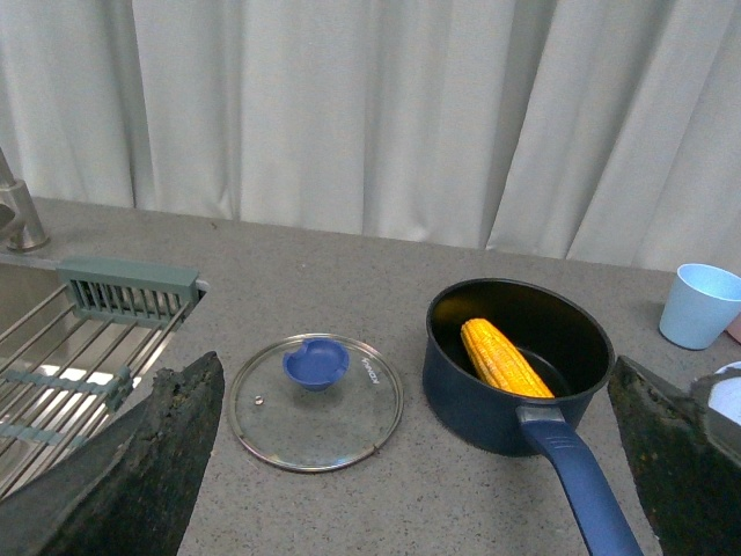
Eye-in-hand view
Q1. The pot at <564, 344> is to the right of the end effector, true? Return a boolean.
A1. true

Q2. how far is the pot at <564, 344> in front of gripper along the direction its pointing
Give it in m. Just the number.
A2. 0.302

Q3. how far do the fingers have to go forward to get to the lid at <299, 428>
Give it in m. Just the number.
A3. 0.222

Q4. Operator check: the lid at <299, 428> left or right of TCP?
A4. left

Q5. Looking at the image, how far left or right of the fingertips is the corn at <500, 365>? Give it in m.
A5. right 0.109

